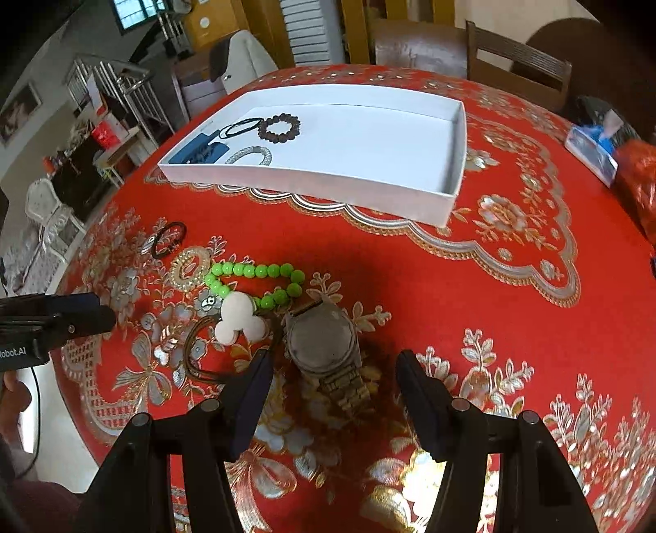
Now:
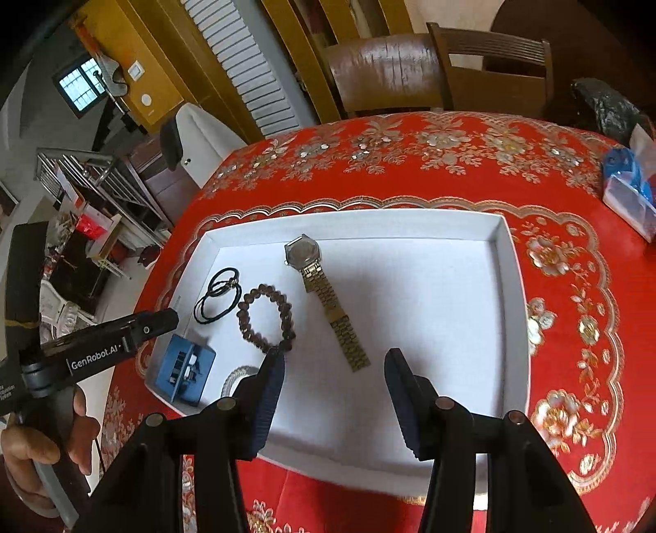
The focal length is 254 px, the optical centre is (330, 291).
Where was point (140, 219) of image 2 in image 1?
[156, 135]
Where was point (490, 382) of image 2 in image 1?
[440, 169]
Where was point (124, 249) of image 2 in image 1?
[130, 164]
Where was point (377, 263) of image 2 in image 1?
[369, 114]
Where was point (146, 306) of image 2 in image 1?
[170, 144]
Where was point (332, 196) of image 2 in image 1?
hidden
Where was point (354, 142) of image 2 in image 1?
[374, 74]
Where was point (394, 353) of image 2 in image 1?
on the gripper
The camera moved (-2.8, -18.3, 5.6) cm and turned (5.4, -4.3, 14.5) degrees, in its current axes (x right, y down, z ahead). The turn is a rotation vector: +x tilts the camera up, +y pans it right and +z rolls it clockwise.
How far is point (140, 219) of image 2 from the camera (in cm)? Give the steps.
Same point in image 1: (156, 135)
Lens distortion: too large to triangulate
Depth by eye ≈ 170.1 cm
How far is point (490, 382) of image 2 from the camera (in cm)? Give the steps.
Same point in image 1: (440, 169)
Lens distortion: too large to triangulate
Depth by eye ≈ 14.7 cm
